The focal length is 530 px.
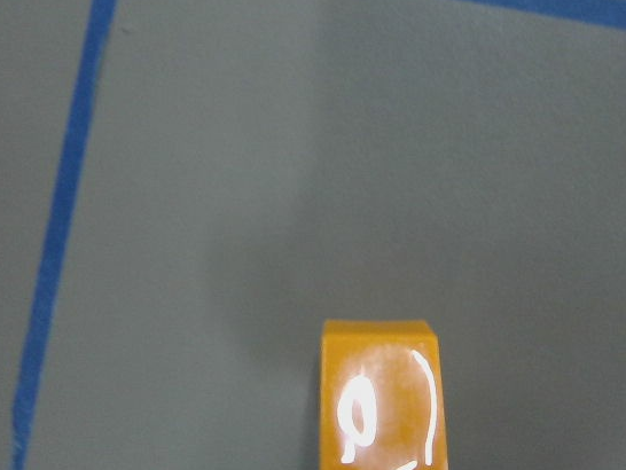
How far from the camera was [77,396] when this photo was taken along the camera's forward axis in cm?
21.4

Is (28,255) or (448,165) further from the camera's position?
(28,255)

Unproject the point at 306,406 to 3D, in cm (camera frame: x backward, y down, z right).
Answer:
(-19.8, 6.4, -0.2)

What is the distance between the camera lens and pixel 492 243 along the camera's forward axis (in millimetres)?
184

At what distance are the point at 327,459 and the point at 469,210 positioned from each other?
9.6cm

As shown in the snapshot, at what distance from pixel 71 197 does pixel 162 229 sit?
0.039 metres

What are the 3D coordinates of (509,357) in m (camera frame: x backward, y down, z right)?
(-0.184, 0.043, 0.069)

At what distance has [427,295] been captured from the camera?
188 mm

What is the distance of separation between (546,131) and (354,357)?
0.341ft

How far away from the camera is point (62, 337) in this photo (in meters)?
0.213

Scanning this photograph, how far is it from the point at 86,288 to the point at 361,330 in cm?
12.0

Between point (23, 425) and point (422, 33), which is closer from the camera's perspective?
point (422, 33)

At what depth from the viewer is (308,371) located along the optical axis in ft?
0.647

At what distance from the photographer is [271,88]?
0.636 ft

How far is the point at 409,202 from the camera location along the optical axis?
0.188 m

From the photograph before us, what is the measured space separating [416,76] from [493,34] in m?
0.029

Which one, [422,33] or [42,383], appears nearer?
[422,33]

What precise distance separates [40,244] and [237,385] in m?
0.095

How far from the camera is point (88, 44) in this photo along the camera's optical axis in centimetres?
20.5

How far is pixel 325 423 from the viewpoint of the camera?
139 mm

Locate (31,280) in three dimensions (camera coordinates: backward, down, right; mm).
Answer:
(-214, 18, -111)
